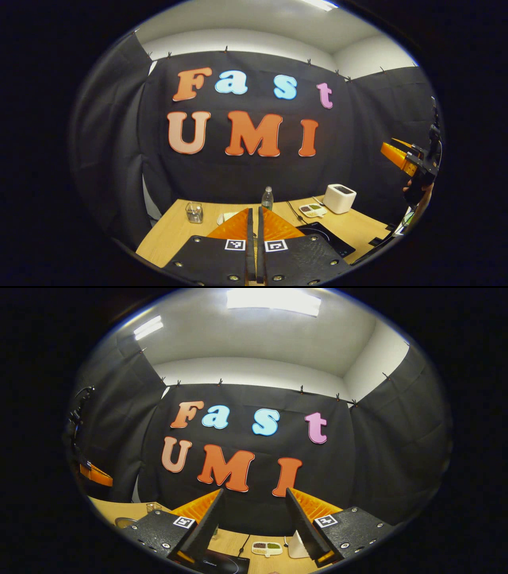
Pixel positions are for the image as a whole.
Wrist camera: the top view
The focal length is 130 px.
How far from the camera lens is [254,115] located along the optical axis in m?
0.631

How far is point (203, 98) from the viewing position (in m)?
0.587

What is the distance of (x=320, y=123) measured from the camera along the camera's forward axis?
2.273ft

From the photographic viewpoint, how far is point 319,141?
0.701 meters

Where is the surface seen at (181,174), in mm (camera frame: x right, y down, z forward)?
(-409, 186, 616)

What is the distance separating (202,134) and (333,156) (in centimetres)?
79.3

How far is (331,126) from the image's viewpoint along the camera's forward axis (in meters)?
0.702

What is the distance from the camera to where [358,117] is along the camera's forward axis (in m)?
0.689

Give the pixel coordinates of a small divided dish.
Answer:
(313,209)

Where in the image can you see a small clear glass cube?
[194,211]

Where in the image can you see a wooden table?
(171, 234)

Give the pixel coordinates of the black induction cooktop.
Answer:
[328, 236]

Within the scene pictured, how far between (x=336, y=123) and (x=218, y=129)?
728mm

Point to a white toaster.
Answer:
(339, 198)

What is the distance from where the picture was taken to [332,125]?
70.2cm

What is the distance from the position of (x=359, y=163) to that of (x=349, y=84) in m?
0.715

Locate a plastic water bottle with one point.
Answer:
(267, 198)

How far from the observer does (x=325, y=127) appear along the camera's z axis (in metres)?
0.697

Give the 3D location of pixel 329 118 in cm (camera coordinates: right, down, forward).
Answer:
(48.4, -19.3, 69.7)

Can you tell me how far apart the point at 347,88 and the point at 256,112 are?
2.597 feet
